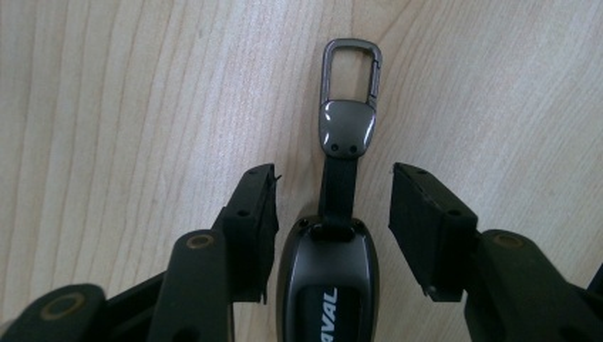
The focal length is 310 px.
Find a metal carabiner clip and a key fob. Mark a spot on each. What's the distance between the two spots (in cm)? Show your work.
Metal carabiner clip: at (346, 118), depth: about 11.2 cm
Key fob: at (327, 297), depth: about 11.9 cm
Gap across the image: about 6.8 cm
Depth gap = 11.9 - 11.2 = 0.7 cm
Distance = sqrt(gap across the image^2 + depth gap^2) = sqrt(6.8^2 + 0.7^2) = 6.8 cm
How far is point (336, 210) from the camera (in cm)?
11.5
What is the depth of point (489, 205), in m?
0.128
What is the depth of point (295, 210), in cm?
12.9
